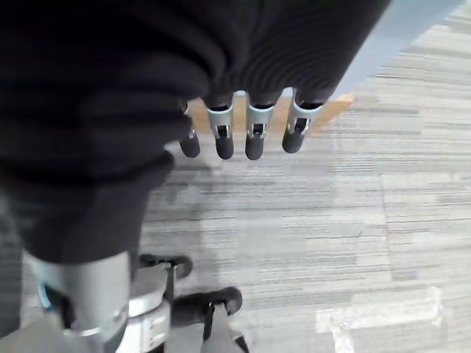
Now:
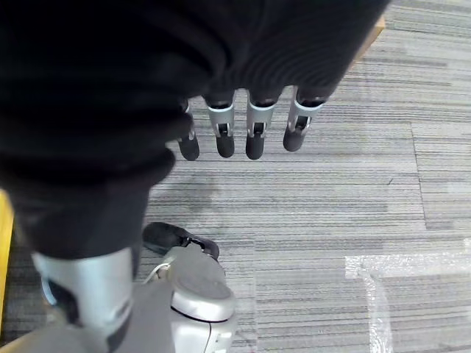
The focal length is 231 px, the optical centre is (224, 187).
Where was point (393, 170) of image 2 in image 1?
[362, 223]
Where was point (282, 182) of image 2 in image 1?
[257, 238]
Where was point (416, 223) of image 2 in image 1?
[384, 275]
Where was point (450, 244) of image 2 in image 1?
[414, 293]
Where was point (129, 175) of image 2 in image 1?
on the gripper
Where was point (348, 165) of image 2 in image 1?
[320, 219]
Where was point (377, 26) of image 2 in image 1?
[346, 97]
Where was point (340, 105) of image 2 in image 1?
[312, 158]
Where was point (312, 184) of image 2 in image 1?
[285, 240]
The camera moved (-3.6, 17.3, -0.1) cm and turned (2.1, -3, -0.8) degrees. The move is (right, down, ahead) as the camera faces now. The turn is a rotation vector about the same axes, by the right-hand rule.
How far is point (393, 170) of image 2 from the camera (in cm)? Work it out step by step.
Match in image 1: (362, 223)
Lens distortion: small
Without the rotation = (362, 223) rotated by (-2.1, 3, 0.8) degrees = (379, 235)
Disparity in y = 235 - 170 = 65 px
Pixels from centre = 235 - 187 = 48 px
Depth = (focal length · move down - pixels from centre · move ahead) / disparity = (231 · 17.3 - 48 · (-0.1)) / 65 = (3996.3 - (-4.8)) / 65 = 4001.1 / 65 = 61.6 cm
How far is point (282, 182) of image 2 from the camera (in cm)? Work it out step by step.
Match in image 1: (257, 238)
Lens distortion: small
Without the rotation = (257, 238) rotated by (-2.1, 3, 0.8) degrees = (269, 248)
Disparity in y = 248 - 182 = 66 px
Pixels from centre = 248 - 187 = 61 px
Depth = (focal length · move down - pixels from centre · move ahead) / disparity = (231 · 17.3 - 61 · (-0.1)) / 66 = (3996.3 - (-6.1)) / 66 = 4002.4 / 66 = 60.6 cm
